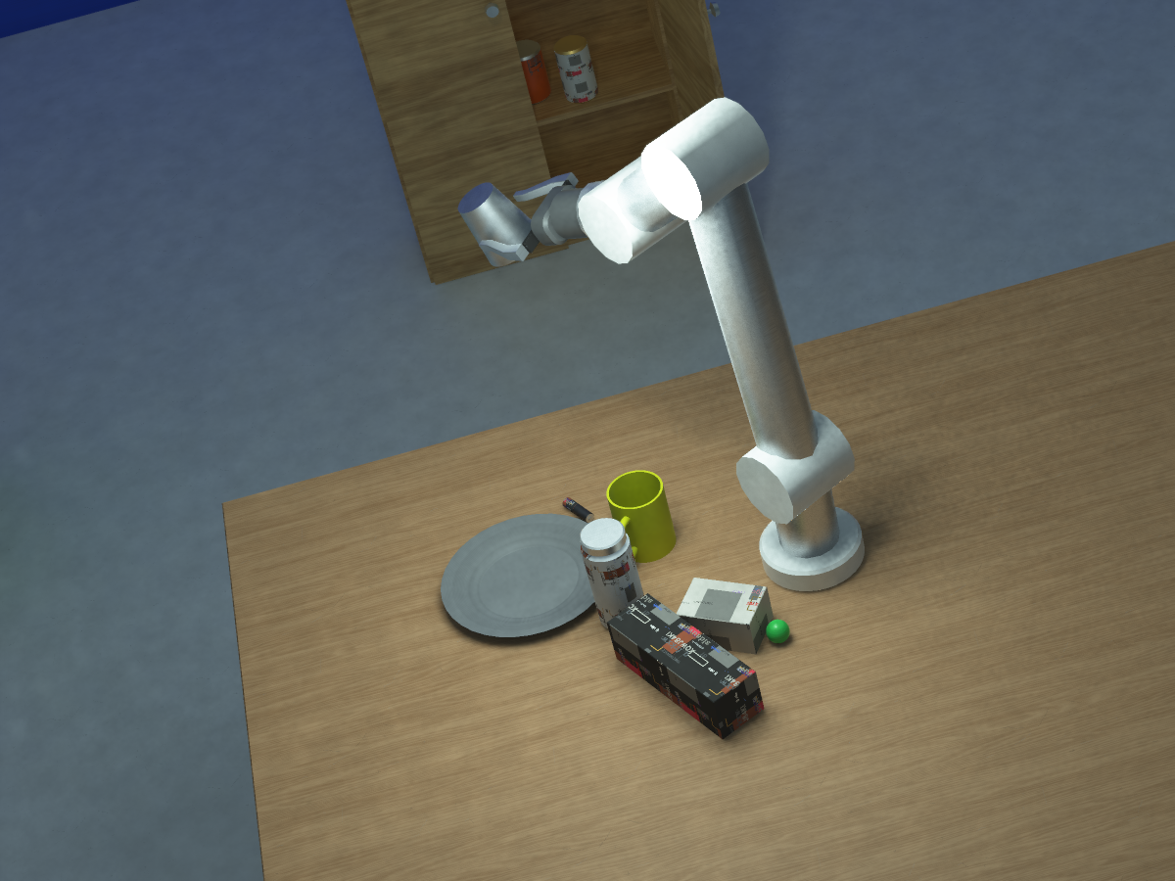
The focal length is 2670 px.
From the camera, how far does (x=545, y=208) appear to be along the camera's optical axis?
338.3 cm

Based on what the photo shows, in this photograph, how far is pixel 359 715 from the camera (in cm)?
330.3

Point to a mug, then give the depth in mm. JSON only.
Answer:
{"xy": [642, 514], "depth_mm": 3355}

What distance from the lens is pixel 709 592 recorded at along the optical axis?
10.715 ft

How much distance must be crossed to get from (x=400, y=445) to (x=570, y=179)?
5.454 feet

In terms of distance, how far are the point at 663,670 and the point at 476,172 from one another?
224.8 cm

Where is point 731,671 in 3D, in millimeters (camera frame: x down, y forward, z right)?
(272, 3140, 170)

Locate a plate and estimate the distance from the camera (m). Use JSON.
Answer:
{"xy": [519, 577], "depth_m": 3.430}

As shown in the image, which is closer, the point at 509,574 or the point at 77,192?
the point at 509,574

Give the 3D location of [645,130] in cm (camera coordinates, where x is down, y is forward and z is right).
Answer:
(-64.1, 551.2, 12.0)

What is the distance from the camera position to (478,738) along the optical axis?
323.1 cm

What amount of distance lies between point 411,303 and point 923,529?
7.231 feet

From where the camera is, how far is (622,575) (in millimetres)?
3258

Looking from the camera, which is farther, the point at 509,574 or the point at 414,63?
the point at 414,63

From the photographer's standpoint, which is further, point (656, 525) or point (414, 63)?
point (414, 63)

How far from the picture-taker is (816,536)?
3281 millimetres

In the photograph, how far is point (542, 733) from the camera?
3216mm

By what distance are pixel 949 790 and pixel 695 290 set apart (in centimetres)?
231.5

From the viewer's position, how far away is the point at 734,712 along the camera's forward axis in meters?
3.140
